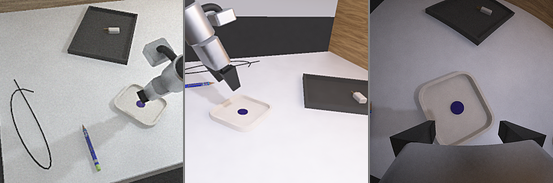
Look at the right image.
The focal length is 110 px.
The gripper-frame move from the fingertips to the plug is 0.07 metres right, 0.28 metres up and 0.22 metres forward.
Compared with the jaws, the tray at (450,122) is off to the left.
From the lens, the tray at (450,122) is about 0.19 metres away.
